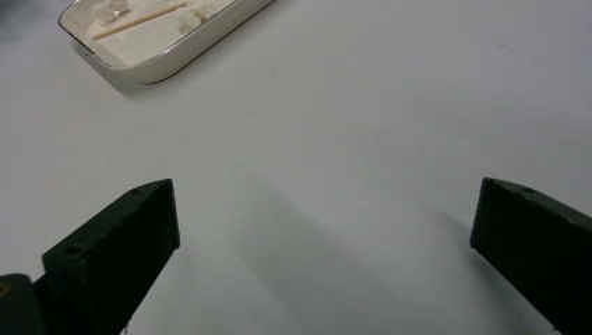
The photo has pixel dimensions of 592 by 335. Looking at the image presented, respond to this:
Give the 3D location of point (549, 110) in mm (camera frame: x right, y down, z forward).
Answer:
(102, -23, 121)

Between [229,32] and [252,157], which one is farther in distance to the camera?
[229,32]

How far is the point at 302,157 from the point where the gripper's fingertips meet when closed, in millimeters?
25

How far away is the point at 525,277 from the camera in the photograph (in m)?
0.069

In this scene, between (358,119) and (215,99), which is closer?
(358,119)

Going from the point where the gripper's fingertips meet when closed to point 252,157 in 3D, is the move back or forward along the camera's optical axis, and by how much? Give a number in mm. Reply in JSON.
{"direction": "forward", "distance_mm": 28}

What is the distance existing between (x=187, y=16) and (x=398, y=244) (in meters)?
0.200

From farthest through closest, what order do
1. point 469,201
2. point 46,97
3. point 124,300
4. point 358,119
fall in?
point 46,97
point 358,119
point 469,201
point 124,300

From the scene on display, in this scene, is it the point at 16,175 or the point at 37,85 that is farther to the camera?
the point at 37,85

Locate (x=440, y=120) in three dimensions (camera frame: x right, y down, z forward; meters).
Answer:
(0.062, -0.020, 0.130)

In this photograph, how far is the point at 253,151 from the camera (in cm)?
14.2

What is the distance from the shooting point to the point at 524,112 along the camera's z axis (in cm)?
12.4

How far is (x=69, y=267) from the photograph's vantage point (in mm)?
53

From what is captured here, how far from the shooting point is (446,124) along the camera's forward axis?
12.8cm

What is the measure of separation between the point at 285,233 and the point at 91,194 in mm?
103

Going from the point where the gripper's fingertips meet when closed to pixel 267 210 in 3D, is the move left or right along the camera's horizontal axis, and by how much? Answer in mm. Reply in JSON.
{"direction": "left", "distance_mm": 20}

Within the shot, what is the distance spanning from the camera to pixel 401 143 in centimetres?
12.8

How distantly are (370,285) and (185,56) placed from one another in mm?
169

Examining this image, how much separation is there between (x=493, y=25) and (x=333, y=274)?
0.152 m

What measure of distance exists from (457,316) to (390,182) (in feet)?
0.162

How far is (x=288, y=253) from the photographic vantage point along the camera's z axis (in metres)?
0.111

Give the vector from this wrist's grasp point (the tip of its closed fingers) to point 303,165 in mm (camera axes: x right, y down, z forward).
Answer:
(-5, -7, 19)

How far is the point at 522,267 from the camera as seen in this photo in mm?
70

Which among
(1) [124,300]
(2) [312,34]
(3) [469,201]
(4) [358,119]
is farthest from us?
(2) [312,34]

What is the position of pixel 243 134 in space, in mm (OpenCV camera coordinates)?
(-26, -16, 150)

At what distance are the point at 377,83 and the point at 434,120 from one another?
0.116ft

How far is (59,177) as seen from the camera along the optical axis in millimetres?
161
